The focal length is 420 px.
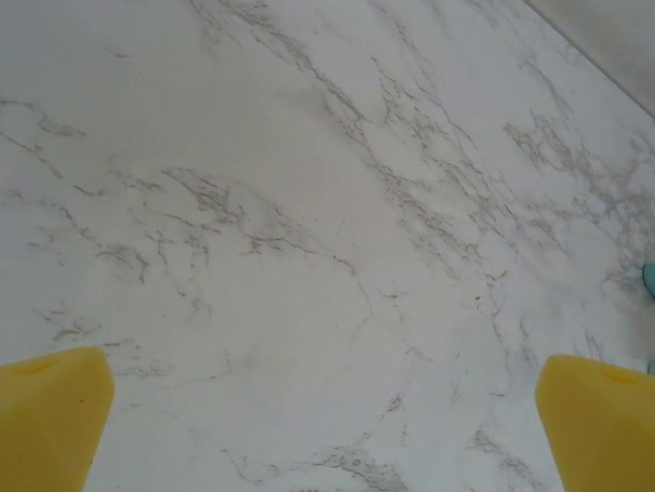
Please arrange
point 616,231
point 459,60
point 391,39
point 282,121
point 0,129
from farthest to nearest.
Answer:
point 616,231 → point 459,60 → point 391,39 → point 282,121 → point 0,129

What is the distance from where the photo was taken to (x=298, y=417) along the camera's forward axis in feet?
0.799

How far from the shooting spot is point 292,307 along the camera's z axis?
25.3cm

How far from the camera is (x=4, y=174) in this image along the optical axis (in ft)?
0.614

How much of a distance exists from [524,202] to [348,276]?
214mm

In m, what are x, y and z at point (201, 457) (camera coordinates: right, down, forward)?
(-0.064, 0.108, 0.212)

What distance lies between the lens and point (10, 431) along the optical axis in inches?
2.60

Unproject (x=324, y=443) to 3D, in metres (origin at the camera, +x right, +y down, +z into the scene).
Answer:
(-0.002, 0.117, 0.249)

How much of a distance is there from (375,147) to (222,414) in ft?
0.669

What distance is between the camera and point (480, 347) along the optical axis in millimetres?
332

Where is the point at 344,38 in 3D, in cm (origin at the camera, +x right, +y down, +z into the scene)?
(1.2, -15.3, 30.9)

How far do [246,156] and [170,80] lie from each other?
5.9 centimetres

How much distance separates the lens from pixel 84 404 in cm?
8.8

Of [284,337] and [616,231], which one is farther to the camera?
[616,231]

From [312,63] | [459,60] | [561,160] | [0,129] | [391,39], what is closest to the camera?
[0,129]

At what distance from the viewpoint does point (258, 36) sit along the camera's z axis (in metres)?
0.271

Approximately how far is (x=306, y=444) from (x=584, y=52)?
56.0cm

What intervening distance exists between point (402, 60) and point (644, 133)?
423mm

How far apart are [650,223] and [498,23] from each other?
319 millimetres

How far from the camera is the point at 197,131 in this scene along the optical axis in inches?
9.40

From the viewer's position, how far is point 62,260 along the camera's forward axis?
0.194 m

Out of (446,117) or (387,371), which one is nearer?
(387,371)

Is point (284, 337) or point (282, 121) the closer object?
point (284, 337)
